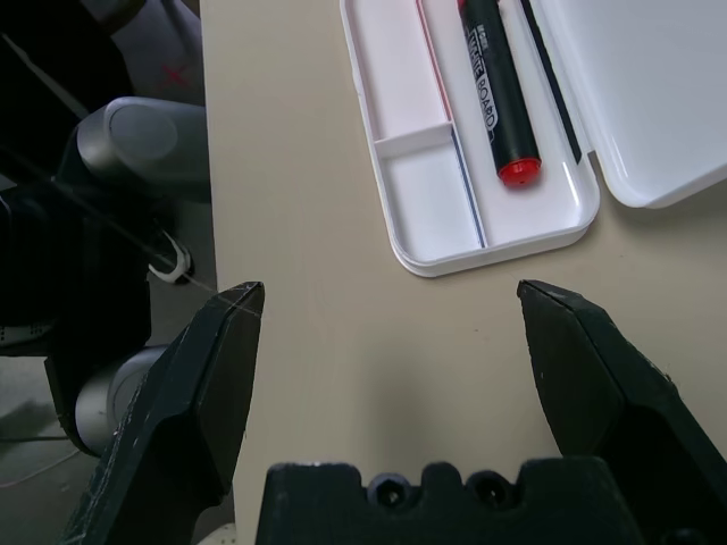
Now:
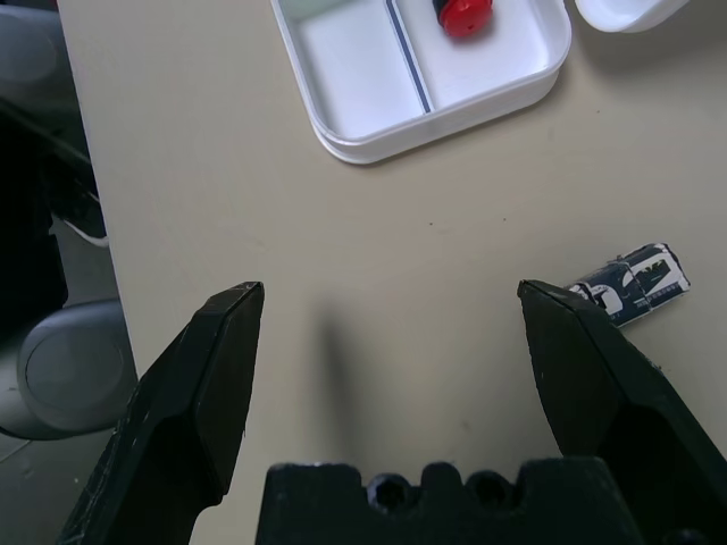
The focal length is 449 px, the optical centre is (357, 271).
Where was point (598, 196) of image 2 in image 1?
hidden
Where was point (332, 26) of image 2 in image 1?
[413, 168]
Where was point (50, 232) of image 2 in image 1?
[146, 279]
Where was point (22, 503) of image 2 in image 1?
[54, 518]
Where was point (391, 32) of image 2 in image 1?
[459, 178]
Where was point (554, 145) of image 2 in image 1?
[583, 280]
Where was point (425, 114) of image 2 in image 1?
[480, 248]
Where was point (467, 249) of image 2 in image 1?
[505, 356]
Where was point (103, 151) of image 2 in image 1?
[226, 242]
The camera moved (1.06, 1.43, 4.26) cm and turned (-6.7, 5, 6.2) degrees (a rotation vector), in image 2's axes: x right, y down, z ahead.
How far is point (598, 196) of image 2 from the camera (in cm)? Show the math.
In image 1: hidden, so can't triangulate
Estimated depth ≈ 14.3 cm
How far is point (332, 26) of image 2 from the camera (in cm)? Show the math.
In image 1: (413, 168)
Lens distortion: small
Without the rotation = (413, 168) rotated by (6.7, -5, -6.2) degrees = (360, 108)
Shift in y = 108 − 26 = 82 px
Pixels from centre = 108 − 271 = -163 px
Depth = (focal length × move down − pixels from centre × move ahead) ÷ shift = (449 × 1.43 − (-163) × 4.26) ÷ 82 = (642.07 − (-694.38)) ÷ 82 = 1336.45 ÷ 82 = 16.3 cm
